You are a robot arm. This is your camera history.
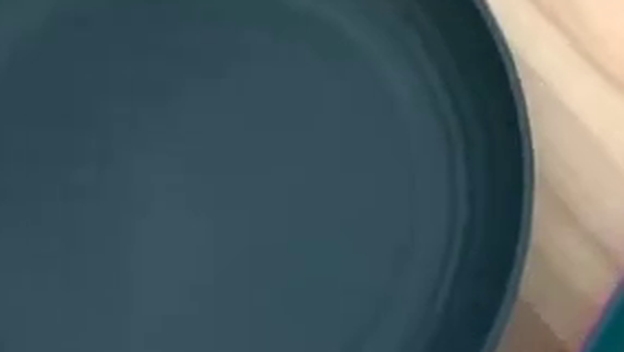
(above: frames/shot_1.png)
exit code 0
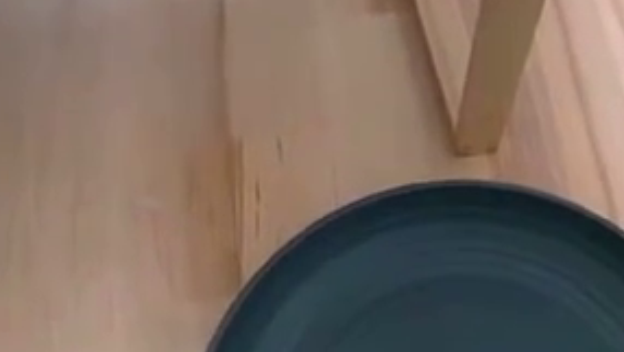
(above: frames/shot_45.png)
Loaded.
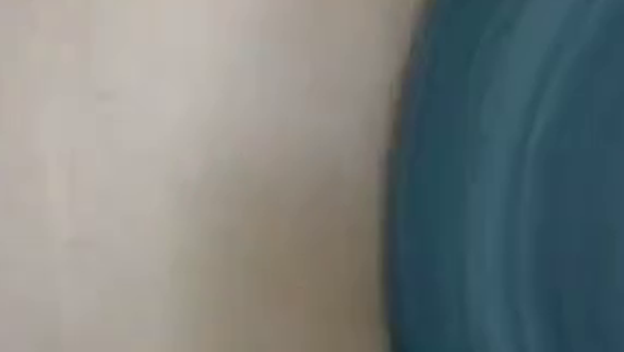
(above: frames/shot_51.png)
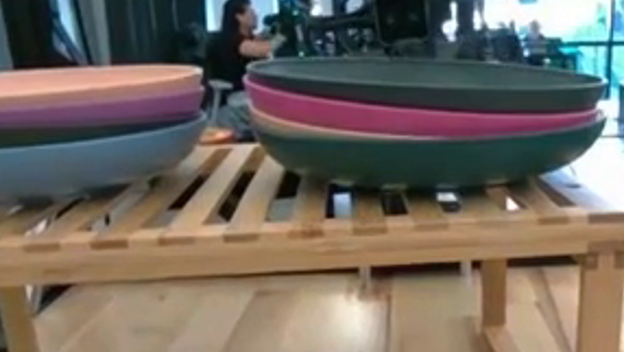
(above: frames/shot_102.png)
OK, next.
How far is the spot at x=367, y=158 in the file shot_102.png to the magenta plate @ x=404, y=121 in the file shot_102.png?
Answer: 1.0 inches
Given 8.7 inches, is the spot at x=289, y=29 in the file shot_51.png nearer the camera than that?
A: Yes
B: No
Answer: A
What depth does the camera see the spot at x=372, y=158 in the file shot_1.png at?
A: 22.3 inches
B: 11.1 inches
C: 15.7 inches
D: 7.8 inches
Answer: D
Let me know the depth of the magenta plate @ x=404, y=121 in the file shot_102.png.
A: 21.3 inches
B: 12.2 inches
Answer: B
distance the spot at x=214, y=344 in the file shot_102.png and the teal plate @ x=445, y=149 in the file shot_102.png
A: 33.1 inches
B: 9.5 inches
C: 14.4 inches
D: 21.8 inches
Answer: C
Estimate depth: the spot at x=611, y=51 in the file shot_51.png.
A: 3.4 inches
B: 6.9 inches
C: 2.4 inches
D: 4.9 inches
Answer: D
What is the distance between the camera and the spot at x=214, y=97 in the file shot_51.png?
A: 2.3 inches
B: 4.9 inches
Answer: B
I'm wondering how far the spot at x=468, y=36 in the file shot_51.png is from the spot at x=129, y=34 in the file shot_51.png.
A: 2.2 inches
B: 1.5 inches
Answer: A
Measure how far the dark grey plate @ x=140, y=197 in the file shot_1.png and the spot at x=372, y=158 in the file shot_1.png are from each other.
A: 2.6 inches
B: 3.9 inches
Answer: A
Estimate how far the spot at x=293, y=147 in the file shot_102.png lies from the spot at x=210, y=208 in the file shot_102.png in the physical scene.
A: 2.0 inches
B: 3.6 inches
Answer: A
